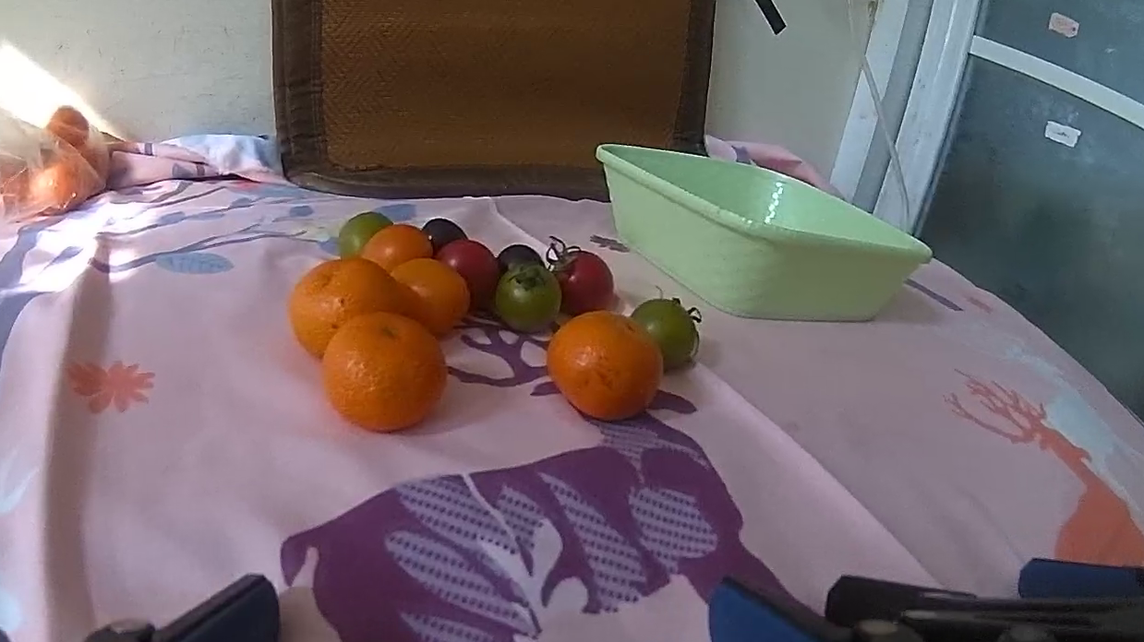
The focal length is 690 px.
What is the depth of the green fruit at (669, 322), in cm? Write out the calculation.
Real size ~ 2.9 cm
Endpoints: (654, 299), (693, 358)
Size in the image = sqrt((693 - 654)**2 + (358 - 299)**2) = 71 px
Depth = focal length * real size / size in the image = 690 * 2.9 / 71 = 28.2 cm
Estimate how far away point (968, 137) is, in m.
0.578
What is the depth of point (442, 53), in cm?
47.7
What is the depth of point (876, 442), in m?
0.261
